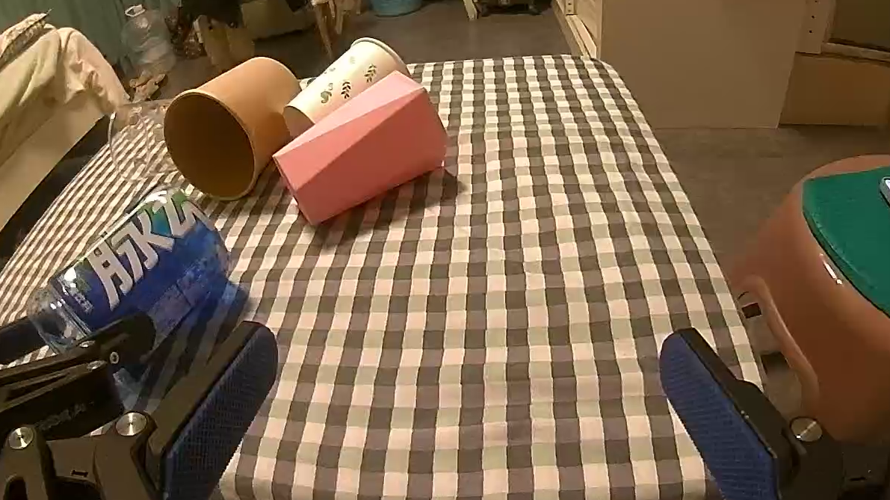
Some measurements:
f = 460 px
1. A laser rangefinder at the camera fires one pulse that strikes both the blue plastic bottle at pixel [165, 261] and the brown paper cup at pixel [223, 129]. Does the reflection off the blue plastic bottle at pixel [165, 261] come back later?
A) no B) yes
A)
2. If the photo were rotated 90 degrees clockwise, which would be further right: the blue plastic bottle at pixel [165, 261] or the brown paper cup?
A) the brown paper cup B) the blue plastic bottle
A)
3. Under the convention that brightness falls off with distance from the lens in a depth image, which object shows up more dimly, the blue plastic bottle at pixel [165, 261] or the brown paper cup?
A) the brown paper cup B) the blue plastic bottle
A)
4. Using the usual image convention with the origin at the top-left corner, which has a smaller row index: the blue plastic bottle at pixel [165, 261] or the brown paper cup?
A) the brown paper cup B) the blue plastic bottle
A)
